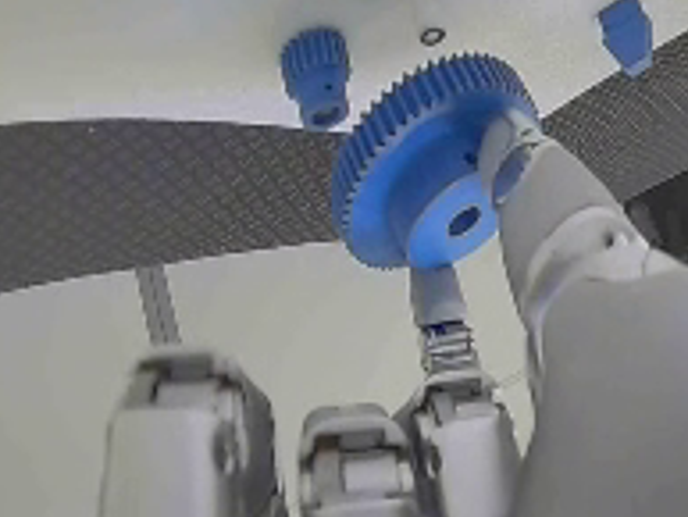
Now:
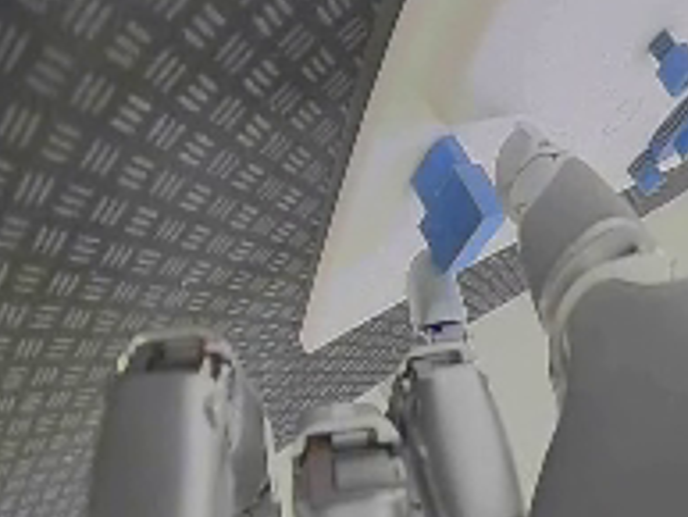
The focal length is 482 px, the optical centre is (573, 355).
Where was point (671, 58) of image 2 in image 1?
moved
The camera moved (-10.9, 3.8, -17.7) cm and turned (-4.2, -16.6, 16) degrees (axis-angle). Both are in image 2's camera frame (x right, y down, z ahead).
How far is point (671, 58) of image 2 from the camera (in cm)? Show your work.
In image 1: it moved, so can't triangulate
Depth by eye ≈ 13.6 cm
